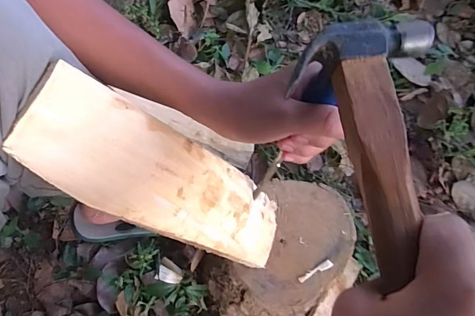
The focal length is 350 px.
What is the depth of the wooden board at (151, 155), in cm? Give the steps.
Opposite edges: (26, 106), (270, 253)
Physical size ≈ 28.4 cm
Size in pixels = √((270 - 26)² + (253 - 106)²) = 285 px
Depth = focal length · physical size / size in pixels = 350 · 28.4 / 285 = 34.9 cm
